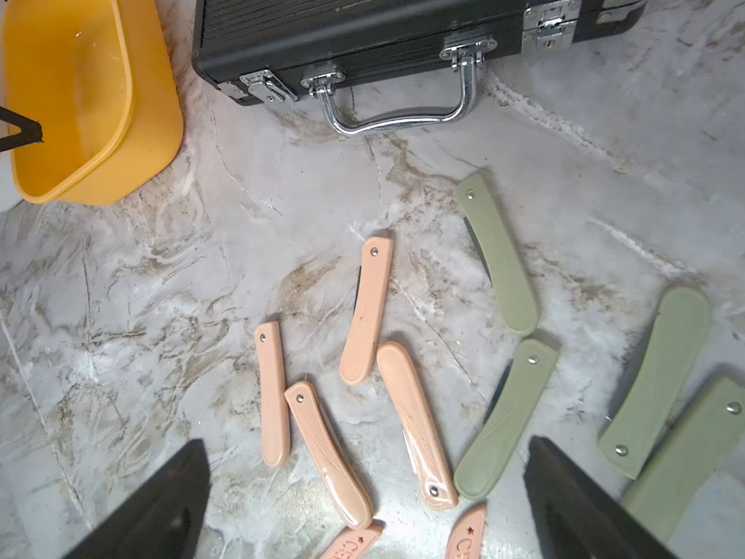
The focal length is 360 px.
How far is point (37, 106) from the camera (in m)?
0.367
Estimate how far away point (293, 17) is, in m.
0.237
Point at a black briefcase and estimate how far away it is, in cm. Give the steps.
Pixel: (321, 11)
Edges: (194, 33), (617, 33)
Size in pixels = 617 - 194 = 423 px
Actual size ≈ 28.2 cm
Depth = focal length * actual size / size in pixels = 360 * 28.2 / 423 = 24.0 cm
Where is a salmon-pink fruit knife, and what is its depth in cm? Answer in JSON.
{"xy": [396, 367], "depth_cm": 24.0}
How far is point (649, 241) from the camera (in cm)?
20.5
